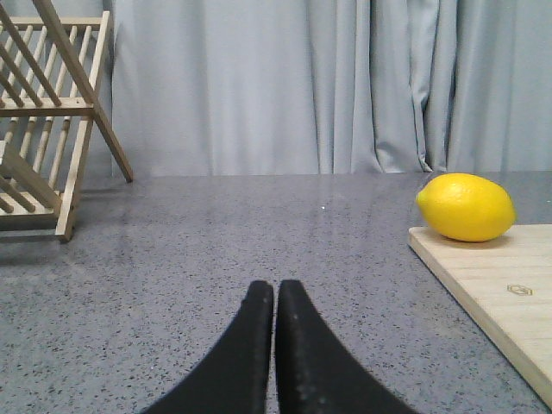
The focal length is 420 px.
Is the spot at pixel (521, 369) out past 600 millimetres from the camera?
No.
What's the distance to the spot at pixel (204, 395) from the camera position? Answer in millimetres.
66
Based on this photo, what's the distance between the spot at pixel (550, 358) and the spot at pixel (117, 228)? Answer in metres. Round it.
0.45
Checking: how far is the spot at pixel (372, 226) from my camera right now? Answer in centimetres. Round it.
51
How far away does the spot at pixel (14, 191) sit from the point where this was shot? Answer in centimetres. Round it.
43
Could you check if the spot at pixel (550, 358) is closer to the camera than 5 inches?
No.
